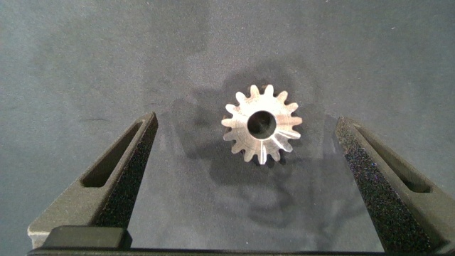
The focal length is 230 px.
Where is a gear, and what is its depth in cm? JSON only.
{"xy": [261, 123], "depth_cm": 13.6}
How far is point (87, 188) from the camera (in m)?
0.075
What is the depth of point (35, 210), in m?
0.156
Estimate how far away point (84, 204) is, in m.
0.069
